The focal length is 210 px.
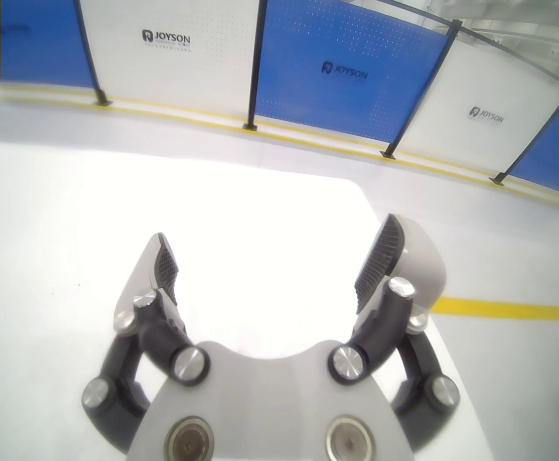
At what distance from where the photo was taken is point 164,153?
1.58 m

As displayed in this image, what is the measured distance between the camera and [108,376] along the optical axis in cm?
6.3

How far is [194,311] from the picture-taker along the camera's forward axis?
0.20 meters

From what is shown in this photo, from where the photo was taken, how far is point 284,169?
166.9 cm

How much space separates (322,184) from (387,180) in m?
1.75

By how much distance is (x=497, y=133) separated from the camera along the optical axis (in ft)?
6.34

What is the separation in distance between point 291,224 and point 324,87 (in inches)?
76.87

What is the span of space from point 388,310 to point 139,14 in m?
2.45

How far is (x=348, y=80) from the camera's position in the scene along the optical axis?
1.75m

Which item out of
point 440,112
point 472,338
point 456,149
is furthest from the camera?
point 456,149

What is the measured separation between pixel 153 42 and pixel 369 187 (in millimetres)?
2156

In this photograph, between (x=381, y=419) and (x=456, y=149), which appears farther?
(x=456, y=149)

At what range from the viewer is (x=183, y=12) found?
1.50 meters

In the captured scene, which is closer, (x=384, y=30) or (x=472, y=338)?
(x=472, y=338)

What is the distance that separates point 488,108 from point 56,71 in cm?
410.1

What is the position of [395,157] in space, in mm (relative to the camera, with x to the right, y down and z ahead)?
(1310, -687, 2187)

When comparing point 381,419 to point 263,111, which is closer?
point 381,419

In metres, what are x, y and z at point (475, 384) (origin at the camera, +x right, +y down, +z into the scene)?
(0.899, 0.721, 0.820)

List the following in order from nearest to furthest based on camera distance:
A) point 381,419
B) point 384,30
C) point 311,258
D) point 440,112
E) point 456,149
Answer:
point 381,419
point 311,258
point 384,30
point 440,112
point 456,149

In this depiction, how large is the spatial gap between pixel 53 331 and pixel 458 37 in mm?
2676

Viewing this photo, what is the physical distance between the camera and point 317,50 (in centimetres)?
161.6

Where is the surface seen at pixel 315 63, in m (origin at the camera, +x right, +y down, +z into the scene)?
(0.348, -1.307, 1.683)

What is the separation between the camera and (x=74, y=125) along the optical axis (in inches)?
65.10
